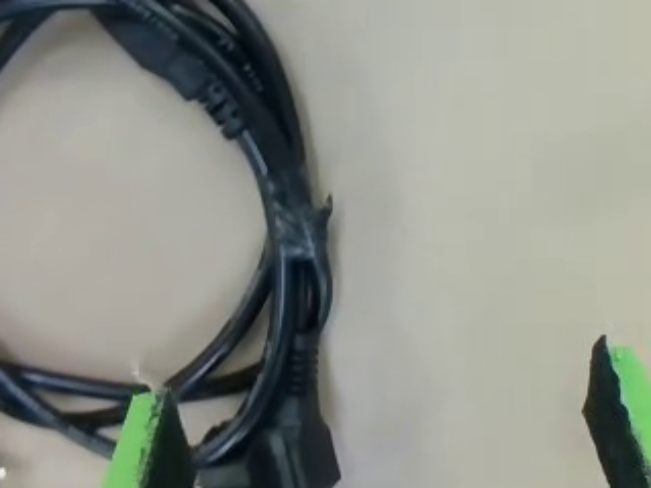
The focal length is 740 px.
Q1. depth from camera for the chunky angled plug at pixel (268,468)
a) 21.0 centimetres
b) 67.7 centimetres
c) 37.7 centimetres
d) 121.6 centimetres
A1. a

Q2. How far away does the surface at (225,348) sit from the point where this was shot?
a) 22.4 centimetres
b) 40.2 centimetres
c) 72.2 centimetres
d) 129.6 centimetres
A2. a

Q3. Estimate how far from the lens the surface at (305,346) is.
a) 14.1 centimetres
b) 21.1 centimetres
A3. b

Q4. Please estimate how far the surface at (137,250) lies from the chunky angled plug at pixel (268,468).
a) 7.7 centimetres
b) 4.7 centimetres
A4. a

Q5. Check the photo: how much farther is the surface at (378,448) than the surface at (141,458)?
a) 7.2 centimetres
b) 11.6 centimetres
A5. b

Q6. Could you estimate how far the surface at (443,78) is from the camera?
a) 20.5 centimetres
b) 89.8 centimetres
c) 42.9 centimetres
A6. a

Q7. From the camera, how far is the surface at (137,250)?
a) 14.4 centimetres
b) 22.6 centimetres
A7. b

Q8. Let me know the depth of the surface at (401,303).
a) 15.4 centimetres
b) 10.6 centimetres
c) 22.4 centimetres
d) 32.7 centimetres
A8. c

